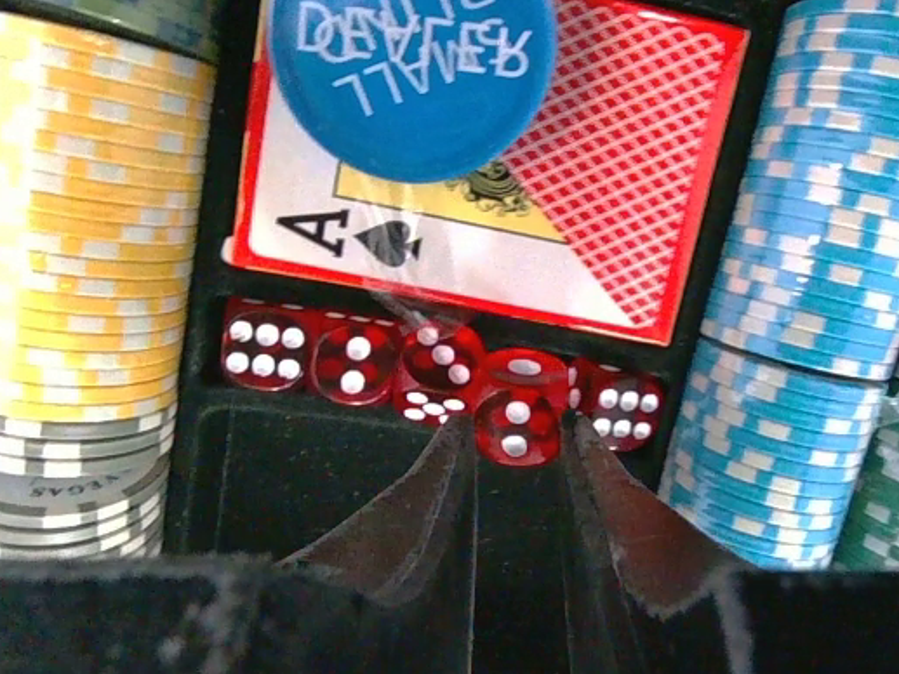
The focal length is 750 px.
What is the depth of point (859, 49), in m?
0.132
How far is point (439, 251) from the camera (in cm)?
14.9
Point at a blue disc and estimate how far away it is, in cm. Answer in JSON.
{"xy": [411, 26], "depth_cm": 13.0}
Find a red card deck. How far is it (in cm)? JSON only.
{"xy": [597, 167], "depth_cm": 14.8}
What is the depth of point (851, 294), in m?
0.138
